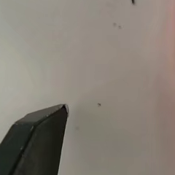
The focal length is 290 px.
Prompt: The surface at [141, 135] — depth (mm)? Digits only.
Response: 98

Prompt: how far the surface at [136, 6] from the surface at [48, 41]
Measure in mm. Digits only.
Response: 35

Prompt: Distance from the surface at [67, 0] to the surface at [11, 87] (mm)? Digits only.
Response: 39

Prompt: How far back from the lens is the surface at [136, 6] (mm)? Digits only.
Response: 105

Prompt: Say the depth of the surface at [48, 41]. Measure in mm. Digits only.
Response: 112

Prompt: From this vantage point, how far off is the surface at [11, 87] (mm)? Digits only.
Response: 113

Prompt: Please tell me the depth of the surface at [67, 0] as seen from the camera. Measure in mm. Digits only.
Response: 113

